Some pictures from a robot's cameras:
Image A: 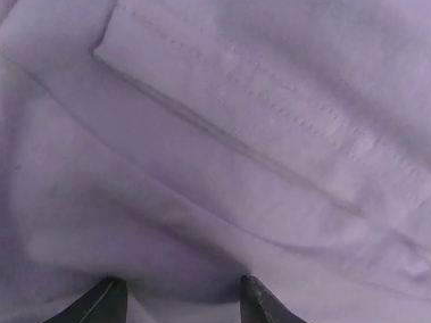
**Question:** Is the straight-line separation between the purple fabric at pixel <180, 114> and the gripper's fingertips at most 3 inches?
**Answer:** yes

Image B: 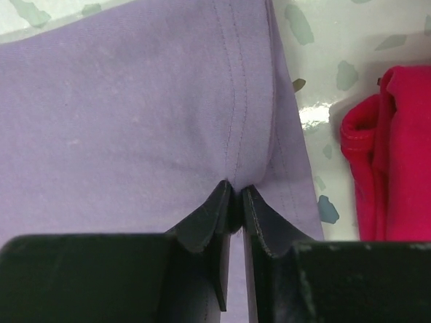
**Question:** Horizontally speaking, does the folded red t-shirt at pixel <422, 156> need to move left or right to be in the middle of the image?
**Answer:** left

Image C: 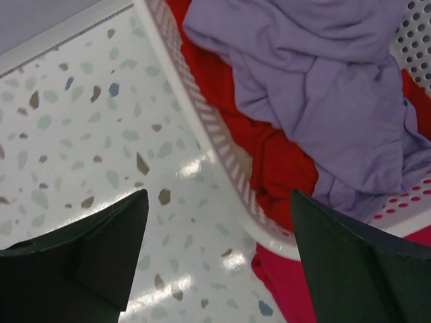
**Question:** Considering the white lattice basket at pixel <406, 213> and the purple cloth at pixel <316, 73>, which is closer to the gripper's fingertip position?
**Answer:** the purple cloth

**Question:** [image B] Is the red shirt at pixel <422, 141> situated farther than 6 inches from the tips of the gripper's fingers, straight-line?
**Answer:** no

